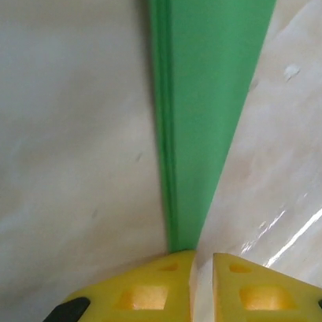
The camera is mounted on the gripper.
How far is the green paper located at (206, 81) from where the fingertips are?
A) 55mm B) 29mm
A)
